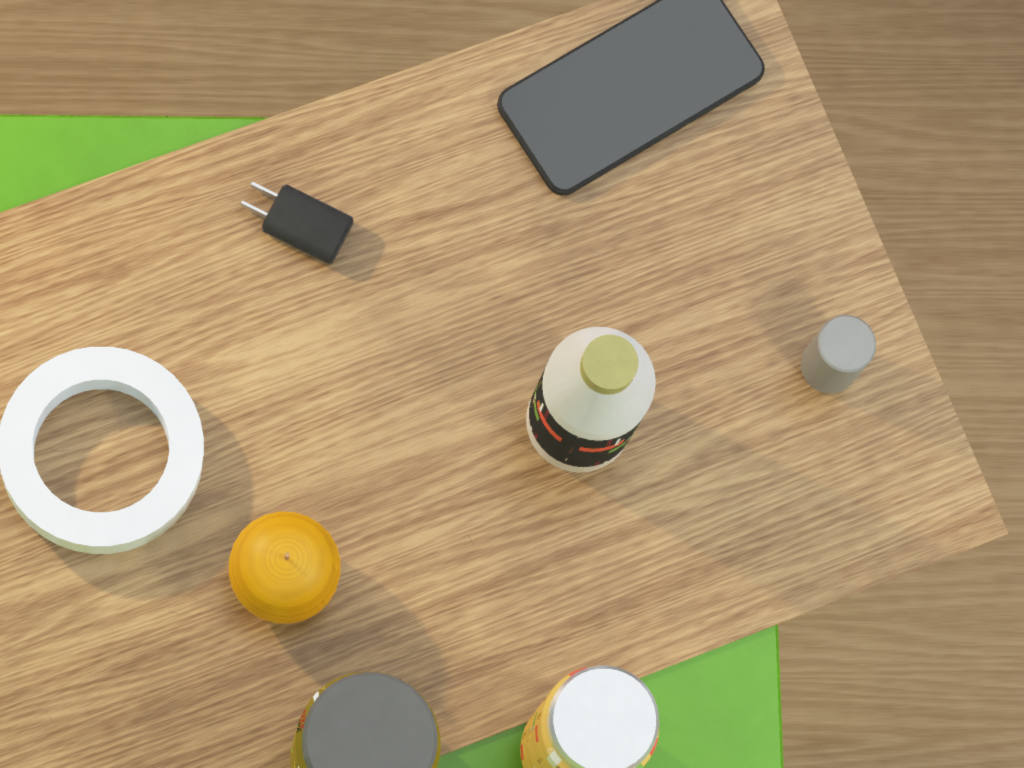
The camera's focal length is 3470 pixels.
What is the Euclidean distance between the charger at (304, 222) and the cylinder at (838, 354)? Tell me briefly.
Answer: The straight-line distance between the charger at (304, 222) and the cylinder at (838, 354) is 1.0 ft.
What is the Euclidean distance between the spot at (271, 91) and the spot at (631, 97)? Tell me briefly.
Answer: The straight-line distance between the spot at (271, 91) and the spot at (631, 97) is 2.4 ft.
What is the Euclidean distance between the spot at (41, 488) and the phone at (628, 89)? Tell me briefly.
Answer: The straight-line distance between the spot at (41, 488) and the phone at (628, 89) is 1.4 ft.
